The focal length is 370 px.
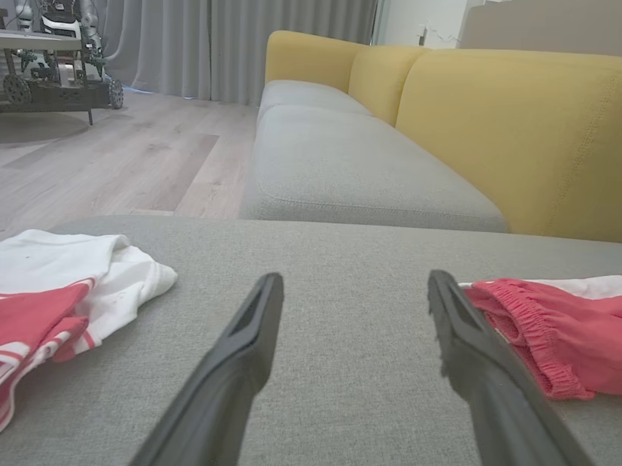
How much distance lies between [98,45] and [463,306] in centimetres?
290.9

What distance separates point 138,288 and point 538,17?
1421mm

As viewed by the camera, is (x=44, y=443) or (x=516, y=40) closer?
(x=44, y=443)

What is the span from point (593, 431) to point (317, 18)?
342.9 centimetres

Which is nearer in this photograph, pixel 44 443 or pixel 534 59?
pixel 44 443

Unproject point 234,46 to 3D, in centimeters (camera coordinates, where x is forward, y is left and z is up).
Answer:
(311.5, 64.7, 157.4)

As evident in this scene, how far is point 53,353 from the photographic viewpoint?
24.1 cm

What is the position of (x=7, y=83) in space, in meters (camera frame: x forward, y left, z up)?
(2.182, 1.733, 0.853)

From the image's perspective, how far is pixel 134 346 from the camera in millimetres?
282

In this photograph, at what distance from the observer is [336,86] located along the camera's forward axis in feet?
8.207

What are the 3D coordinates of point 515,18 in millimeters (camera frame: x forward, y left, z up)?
(1235, -740, 785)

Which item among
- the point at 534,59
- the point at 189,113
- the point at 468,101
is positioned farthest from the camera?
the point at 189,113

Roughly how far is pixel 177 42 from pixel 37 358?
3.419 meters

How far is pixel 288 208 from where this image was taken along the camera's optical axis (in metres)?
0.685

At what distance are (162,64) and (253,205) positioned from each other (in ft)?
9.845

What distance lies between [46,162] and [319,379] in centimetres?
172.5

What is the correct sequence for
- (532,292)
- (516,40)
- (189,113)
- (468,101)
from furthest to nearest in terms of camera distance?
(189,113), (516,40), (468,101), (532,292)

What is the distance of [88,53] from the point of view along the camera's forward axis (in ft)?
7.595

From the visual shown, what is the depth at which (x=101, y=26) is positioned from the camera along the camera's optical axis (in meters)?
2.999

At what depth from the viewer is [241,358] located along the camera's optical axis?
0.243 feet

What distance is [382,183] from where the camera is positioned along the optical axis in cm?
74.1

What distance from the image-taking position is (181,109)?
108.26 inches
